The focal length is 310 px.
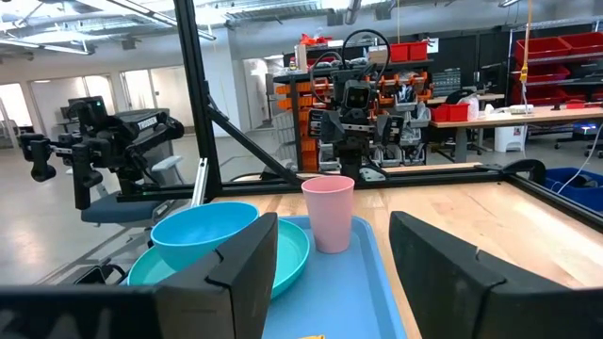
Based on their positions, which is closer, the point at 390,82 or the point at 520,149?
the point at 390,82

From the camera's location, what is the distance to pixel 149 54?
4981mm

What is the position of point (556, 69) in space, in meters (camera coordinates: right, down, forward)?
(2.944, -1.180, 3.498)

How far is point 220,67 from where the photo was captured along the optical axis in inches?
198.84

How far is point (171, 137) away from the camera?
37.60 inches

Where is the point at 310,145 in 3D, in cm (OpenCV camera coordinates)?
(7.4, -23.2, 279.2)

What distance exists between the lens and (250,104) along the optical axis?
17.301ft

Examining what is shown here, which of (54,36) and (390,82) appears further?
(54,36)

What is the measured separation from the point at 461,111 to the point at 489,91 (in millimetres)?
1958

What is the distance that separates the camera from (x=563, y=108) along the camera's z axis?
2.249 metres

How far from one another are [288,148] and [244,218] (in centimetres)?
242.8

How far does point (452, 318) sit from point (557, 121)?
259.8 centimetres

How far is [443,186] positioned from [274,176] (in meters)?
0.426

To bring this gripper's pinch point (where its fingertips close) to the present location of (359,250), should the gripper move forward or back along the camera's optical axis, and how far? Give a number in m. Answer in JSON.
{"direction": "forward", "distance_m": 0.366}

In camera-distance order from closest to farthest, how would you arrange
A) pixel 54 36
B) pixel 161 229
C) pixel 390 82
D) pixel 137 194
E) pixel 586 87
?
pixel 161 229 → pixel 137 194 → pixel 390 82 → pixel 586 87 → pixel 54 36

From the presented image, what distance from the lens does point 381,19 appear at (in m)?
4.598

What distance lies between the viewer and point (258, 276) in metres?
0.077

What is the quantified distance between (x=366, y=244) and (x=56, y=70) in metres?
6.359

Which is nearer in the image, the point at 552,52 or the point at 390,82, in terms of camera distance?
the point at 390,82

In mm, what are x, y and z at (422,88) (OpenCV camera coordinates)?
(852, -581, 2153)

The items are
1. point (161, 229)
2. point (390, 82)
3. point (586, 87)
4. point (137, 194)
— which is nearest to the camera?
point (161, 229)

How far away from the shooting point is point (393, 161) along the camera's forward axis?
2303mm

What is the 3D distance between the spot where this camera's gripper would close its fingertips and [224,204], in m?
0.421

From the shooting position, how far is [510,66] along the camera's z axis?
3.600 m

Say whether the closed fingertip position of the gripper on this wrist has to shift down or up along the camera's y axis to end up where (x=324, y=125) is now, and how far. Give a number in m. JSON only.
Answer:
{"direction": "up", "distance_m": 0.103}

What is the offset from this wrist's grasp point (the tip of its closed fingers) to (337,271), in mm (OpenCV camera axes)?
(39, 123, 320)

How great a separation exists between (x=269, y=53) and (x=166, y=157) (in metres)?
3.381
